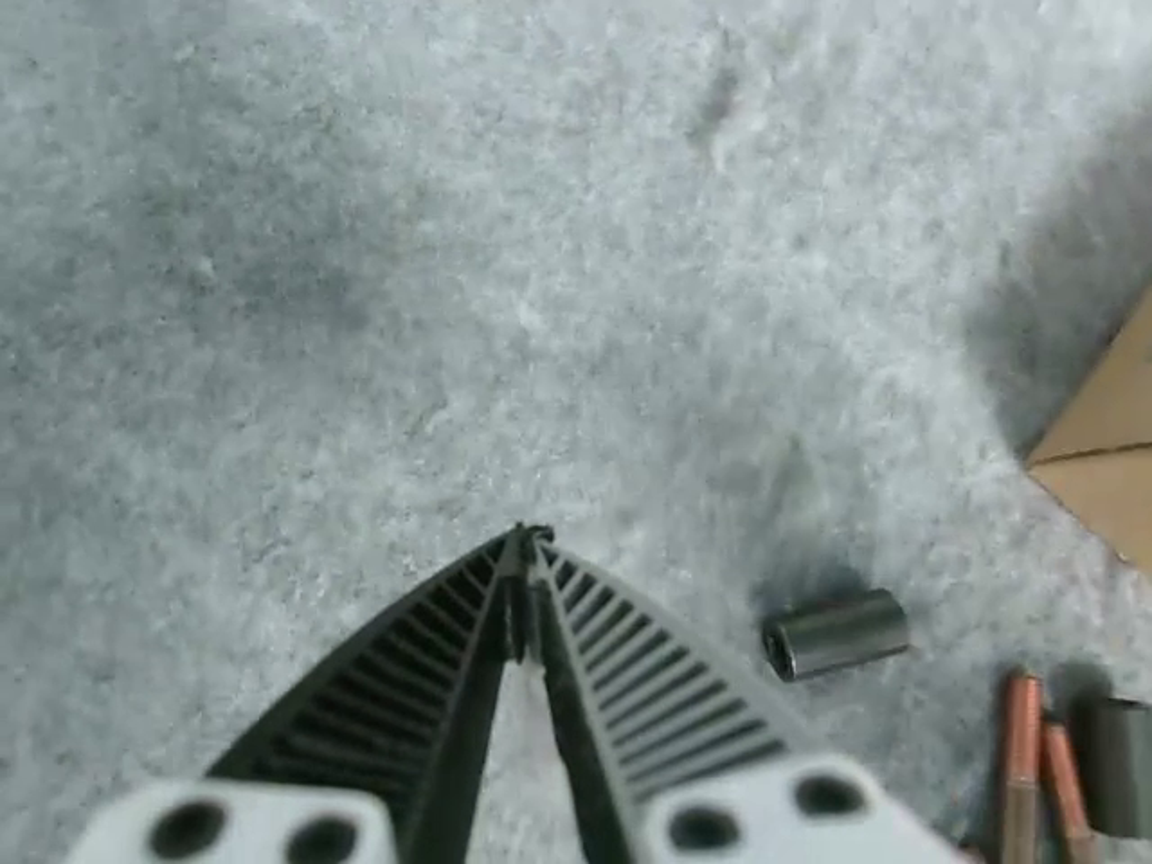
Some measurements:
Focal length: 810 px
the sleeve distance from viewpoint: 20.3 cm
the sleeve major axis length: 3.5 cm
